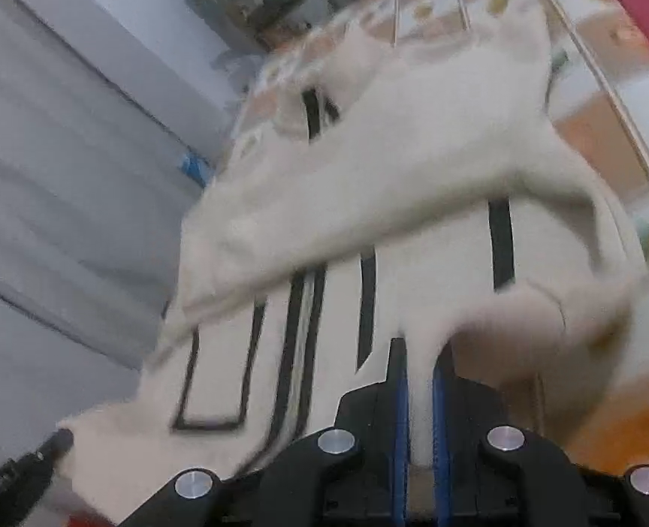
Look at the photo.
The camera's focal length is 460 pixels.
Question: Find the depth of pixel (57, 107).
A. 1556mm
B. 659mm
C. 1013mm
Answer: A. 1556mm

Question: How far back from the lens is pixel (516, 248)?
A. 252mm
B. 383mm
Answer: A. 252mm

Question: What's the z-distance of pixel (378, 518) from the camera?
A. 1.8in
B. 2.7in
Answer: B. 2.7in

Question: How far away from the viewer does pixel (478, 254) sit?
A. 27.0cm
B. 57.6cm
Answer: A. 27.0cm

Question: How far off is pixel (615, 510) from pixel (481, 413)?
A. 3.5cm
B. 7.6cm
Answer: A. 3.5cm

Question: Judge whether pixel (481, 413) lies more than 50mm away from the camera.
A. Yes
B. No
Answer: A. Yes

